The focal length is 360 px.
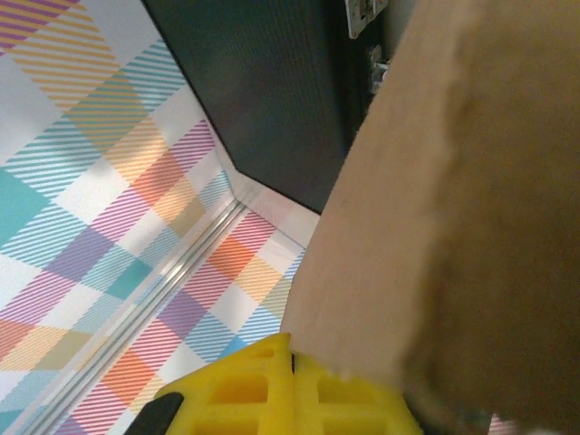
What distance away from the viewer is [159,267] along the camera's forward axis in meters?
0.808

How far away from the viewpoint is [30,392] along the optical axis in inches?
26.35

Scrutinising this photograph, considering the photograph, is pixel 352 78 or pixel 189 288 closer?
pixel 352 78

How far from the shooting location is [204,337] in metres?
0.817

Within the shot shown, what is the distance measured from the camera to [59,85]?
38.2 cm

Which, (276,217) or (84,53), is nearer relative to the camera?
(84,53)

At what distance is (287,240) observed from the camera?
0.900 meters

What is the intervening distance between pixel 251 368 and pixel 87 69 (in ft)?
1.435

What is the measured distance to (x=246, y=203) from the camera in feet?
2.792

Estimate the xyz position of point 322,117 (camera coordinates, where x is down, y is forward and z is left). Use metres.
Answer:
(-0.075, 0.262, -0.027)

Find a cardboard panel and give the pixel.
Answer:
(435,227)

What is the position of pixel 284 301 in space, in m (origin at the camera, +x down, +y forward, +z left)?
(0.195, 0.843, 0.004)

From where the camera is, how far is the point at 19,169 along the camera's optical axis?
0.402 metres

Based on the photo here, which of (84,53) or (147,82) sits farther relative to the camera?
(147,82)

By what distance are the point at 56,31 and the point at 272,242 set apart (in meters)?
0.633

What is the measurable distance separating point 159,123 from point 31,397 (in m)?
0.592

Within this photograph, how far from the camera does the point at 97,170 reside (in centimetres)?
49.5

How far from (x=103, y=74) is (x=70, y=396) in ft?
2.289
